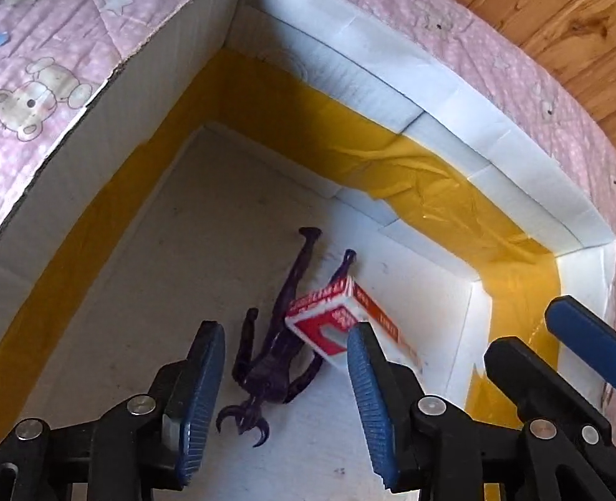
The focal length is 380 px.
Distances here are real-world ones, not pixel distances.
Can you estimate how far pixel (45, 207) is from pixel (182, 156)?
131 mm

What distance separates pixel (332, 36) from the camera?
128 mm

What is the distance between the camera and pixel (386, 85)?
141 mm

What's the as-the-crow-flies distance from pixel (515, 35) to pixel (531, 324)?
404 mm

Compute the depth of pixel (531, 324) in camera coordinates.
195 mm

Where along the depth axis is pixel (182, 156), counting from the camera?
201 mm

